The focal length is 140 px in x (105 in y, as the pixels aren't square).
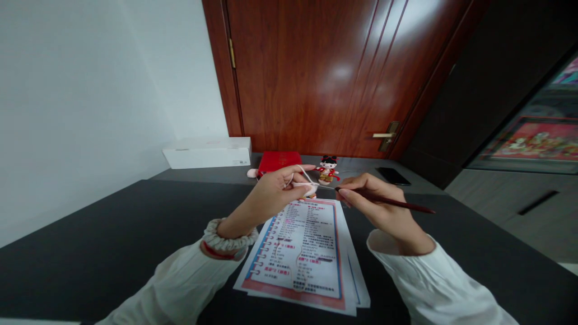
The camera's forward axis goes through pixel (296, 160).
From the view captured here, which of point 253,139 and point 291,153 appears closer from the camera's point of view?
point 291,153

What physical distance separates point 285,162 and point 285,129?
1.127 ft

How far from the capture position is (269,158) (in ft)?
2.09

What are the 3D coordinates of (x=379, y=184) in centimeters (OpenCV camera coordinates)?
(9.4, 3.6, 16.2)

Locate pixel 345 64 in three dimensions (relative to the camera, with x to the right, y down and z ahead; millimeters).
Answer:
(227, -581, 659)

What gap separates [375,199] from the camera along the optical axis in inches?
6.64

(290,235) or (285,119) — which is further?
(285,119)

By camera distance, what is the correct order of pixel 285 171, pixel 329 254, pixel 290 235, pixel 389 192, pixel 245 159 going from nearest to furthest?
pixel 389 192 < pixel 285 171 < pixel 329 254 < pixel 290 235 < pixel 245 159

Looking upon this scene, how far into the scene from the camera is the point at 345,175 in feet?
2.29

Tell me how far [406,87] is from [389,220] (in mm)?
884

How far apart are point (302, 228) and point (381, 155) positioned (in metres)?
0.80

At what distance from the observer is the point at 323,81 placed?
2.301 ft

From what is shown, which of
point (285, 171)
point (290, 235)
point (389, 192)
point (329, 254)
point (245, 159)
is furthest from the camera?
point (245, 159)

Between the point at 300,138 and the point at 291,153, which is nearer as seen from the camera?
the point at 291,153

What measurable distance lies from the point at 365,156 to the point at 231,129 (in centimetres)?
87.1

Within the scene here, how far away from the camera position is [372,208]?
0.529 ft

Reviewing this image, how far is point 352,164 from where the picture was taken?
87.1 cm

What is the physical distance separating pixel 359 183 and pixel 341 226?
300 mm

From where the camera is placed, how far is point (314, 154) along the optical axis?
3.090 feet

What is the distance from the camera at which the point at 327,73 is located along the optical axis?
0.68m

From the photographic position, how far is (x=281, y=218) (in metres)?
0.41

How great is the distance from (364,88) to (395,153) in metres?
0.53

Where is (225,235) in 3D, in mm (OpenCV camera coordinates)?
(-84, 119, 170)
